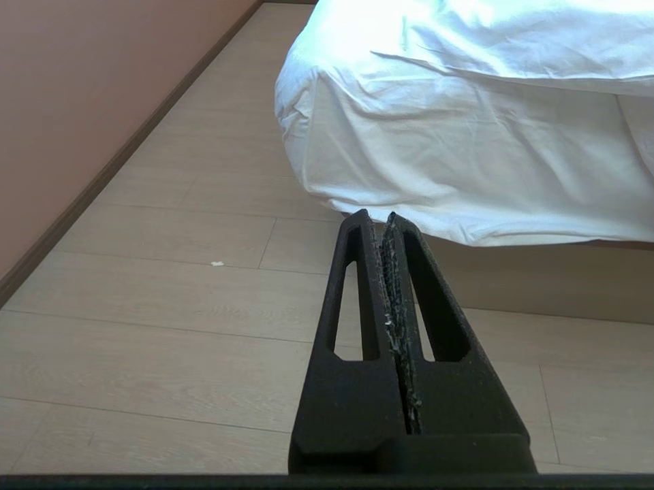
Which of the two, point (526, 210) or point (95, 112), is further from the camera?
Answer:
point (95, 112)
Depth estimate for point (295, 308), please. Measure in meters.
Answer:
1.02
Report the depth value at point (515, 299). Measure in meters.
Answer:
0.95
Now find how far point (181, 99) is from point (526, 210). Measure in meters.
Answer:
1.55
